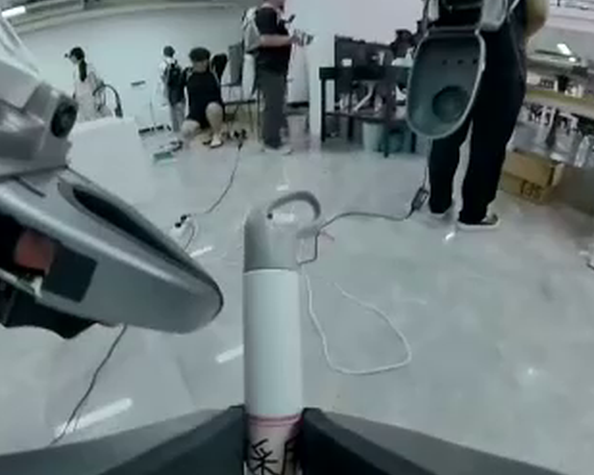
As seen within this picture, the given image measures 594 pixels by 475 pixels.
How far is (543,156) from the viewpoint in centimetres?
185.4

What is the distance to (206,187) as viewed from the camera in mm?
2074

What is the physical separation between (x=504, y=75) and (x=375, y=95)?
6.745 feet

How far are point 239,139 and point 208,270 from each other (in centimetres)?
285.5

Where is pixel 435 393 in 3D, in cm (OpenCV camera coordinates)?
(36.6, 39.8, 64.8)

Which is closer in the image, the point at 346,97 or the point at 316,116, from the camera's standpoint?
the point at 346,97

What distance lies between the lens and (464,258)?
1.196 m

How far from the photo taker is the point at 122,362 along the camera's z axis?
0.733m

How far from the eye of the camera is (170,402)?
0.631 m

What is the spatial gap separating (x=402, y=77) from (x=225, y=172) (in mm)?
1850

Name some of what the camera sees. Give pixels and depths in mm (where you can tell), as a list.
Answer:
- handle (273,329)
- backpack (483,35): 938 mm

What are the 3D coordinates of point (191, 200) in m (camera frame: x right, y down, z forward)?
(-0.699, -0.250, 1.841)

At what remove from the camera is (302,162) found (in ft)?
8.556

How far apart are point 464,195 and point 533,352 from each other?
2.831ft

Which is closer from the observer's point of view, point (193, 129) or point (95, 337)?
point (95, 337)

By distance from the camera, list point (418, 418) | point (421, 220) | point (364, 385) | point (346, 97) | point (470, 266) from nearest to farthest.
point (418, 418) → point (364, 385) → point (470, 266) → point (421, 220) → point (346, 97)

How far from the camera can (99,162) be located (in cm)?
154.0

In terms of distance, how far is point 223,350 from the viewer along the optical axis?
2.586 feet
